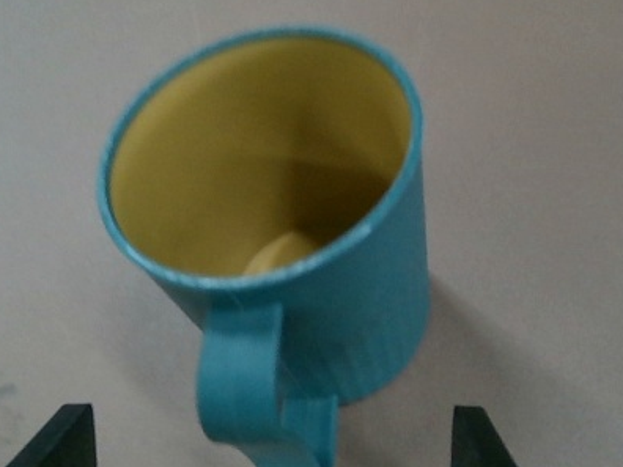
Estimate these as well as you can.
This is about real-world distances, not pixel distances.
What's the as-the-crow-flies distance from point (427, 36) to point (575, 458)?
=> 205 mm
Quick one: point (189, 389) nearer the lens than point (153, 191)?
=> nope
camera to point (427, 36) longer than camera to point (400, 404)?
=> yep
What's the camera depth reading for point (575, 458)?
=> 186 mm
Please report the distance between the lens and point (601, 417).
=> 191 mm
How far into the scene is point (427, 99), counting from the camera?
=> 279 mm
